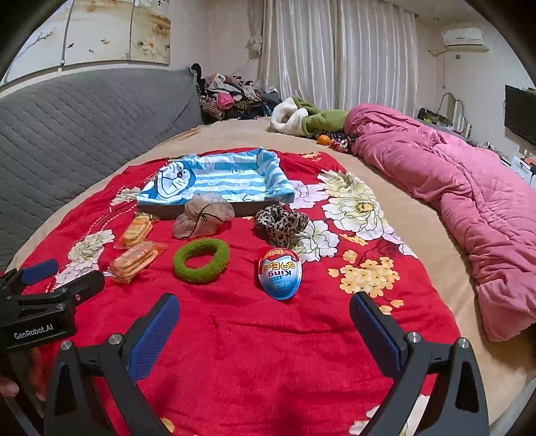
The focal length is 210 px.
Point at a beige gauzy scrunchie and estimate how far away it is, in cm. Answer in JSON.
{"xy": [203, 220], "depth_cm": 32.6}
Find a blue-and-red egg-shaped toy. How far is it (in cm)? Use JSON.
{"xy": [280, 277], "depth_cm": 23.1}
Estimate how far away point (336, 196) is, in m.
0.440
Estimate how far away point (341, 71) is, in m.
1.885
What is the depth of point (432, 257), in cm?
29.6
